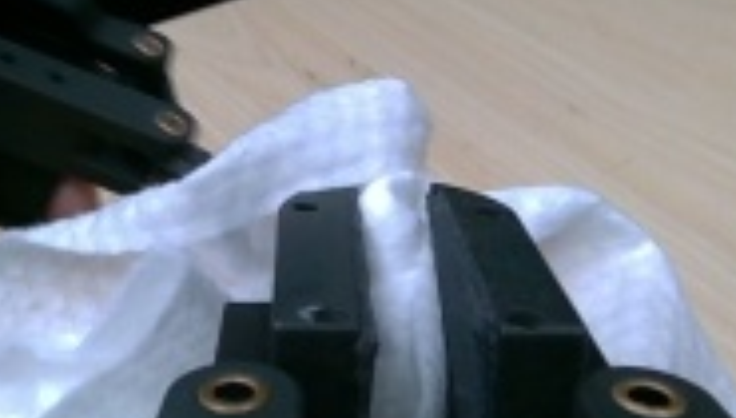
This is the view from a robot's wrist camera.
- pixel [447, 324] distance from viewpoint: 3 inches
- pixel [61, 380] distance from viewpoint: 4 inches
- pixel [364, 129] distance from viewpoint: 5 inches
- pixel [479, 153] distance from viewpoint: 15 inches
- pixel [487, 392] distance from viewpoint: 3 inches
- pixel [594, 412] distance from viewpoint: 3 inches
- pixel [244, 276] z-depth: 5 inches
